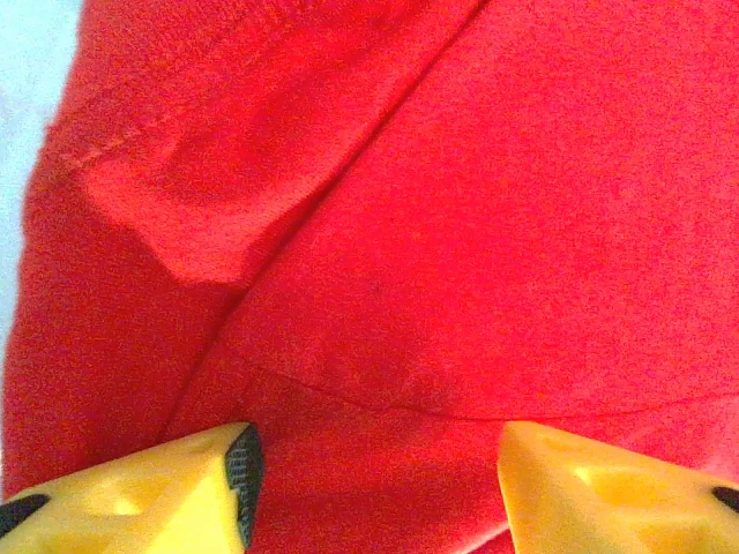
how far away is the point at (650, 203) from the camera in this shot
Approximately 10.0 cm.

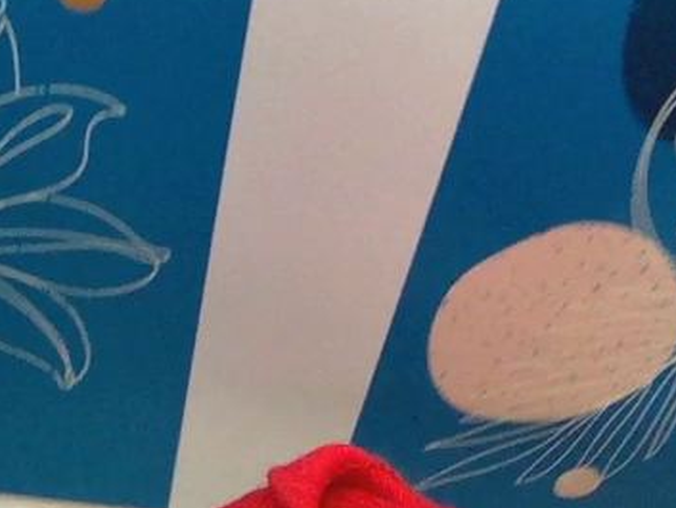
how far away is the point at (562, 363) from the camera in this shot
Approximately 52.6 cm.

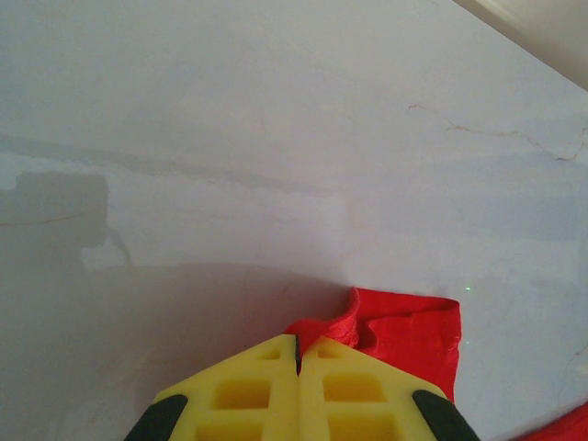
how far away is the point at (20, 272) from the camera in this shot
Approximately 9.6 cm.

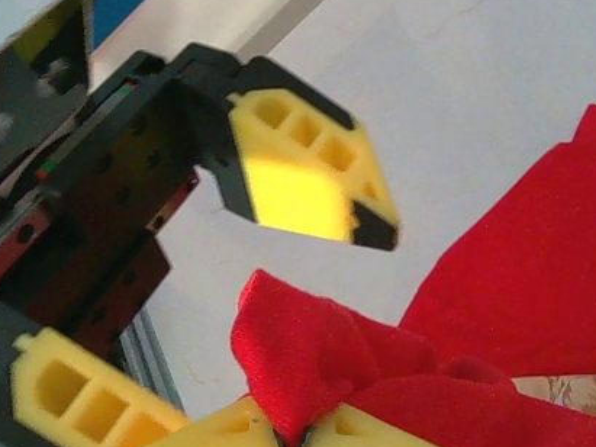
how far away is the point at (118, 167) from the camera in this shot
Approximately 16.7 cm.

